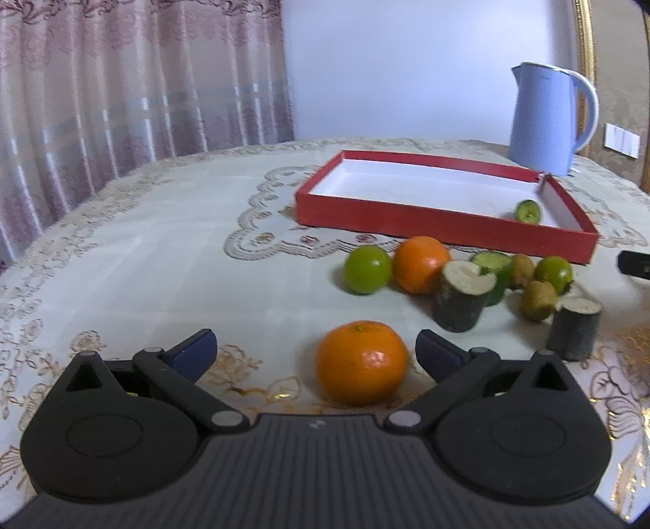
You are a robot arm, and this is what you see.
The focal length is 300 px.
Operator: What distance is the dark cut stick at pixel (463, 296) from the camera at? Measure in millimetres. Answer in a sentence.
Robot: Relative to the camera, the dark cut stick at pixel (463, 296) sits at a depth of 159mm.
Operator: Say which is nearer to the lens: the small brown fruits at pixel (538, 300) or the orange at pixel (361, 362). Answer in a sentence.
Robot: In the depth comparison of the small brown fruits at pixel (538, 300) and the orange at pixel (361, 362), the closer one is the orange.
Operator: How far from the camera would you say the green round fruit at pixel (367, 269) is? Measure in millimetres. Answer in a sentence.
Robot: In this image, the depth of the green round fruit at pixel (367, 269) is roughly 198mm.
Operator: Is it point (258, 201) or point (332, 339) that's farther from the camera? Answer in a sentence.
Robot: Comparing how far point (258, 201) and point (332, 339) are from the camera, the farther is point (258, 201).
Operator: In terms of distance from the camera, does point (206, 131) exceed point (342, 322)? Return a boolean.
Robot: true
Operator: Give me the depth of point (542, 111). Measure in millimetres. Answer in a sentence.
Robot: The camera sees point (542, 111) at a depth of 422mm.
